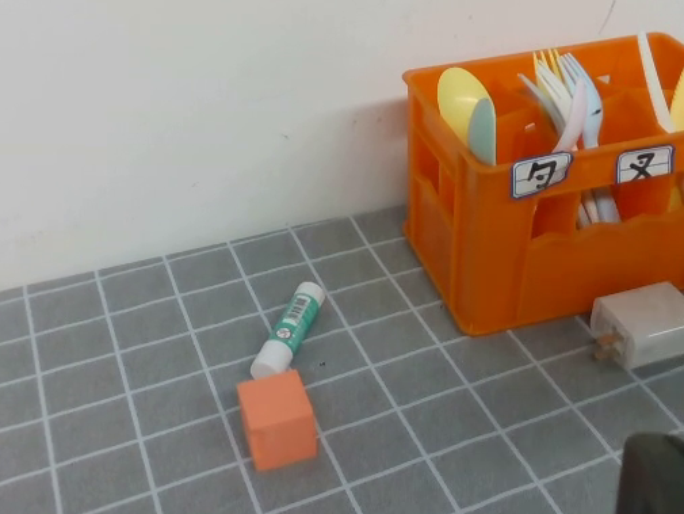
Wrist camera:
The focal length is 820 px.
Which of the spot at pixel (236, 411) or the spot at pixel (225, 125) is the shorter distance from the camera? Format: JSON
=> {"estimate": "spot at pixel (236, 411)"}
